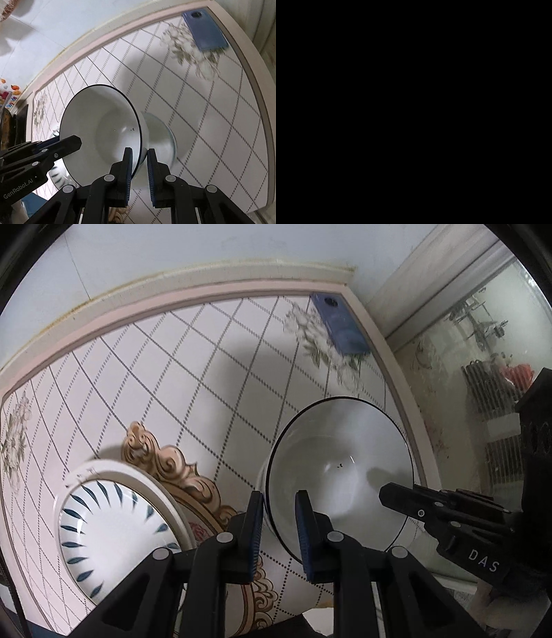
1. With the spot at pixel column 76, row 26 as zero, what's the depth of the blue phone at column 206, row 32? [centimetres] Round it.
Depth difference is -9 centimeters.
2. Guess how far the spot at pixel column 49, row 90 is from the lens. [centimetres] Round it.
That's 49 centimeters.
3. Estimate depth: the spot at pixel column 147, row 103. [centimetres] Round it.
About 28 centimeters.
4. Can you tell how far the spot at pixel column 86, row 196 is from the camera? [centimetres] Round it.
It's roughly 6 centimeters from the lens.
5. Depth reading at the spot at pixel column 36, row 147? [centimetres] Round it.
The spot at pixel column 36, row 147 sits about 14 centimeters away.
